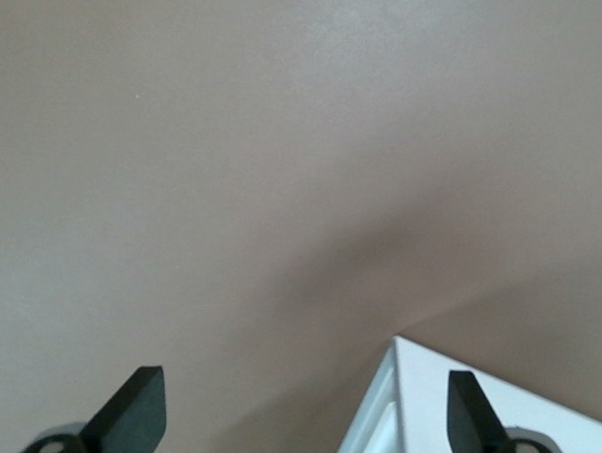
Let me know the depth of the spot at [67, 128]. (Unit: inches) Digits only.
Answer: 18.6
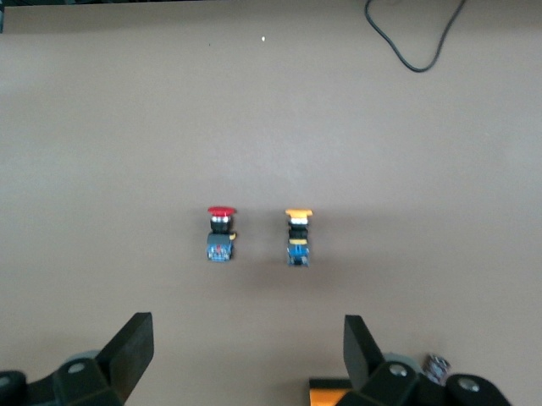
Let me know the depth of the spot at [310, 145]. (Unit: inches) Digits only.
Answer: 19.0
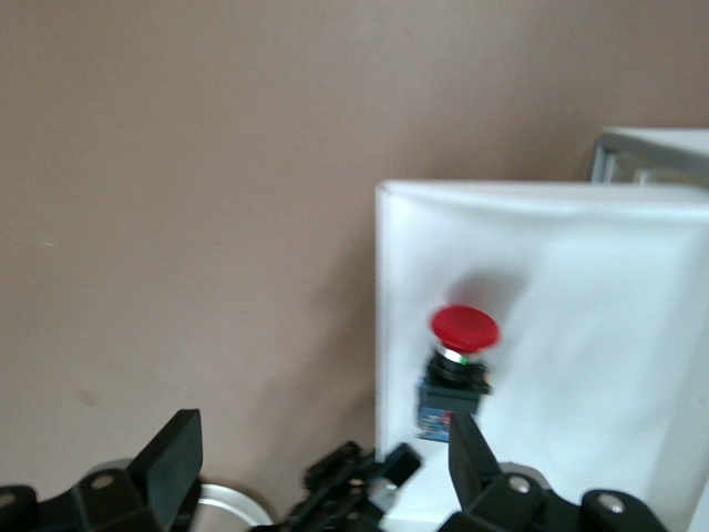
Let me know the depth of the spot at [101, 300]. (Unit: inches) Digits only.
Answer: 19.0
